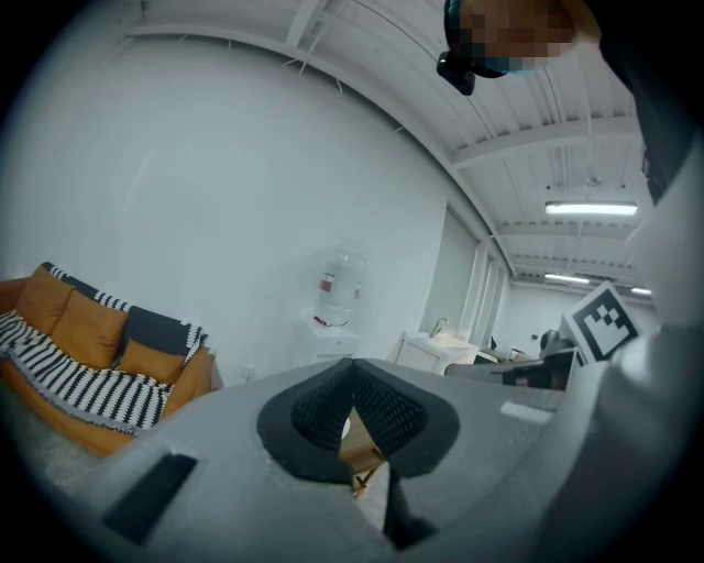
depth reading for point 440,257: 2.11 meters
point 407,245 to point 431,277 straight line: 0.54 meters
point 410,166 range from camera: 1.48 meters
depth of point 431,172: 1.67 meters
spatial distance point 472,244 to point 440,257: 1.32 meters
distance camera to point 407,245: 1.52 meters
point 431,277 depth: 1.78 meters
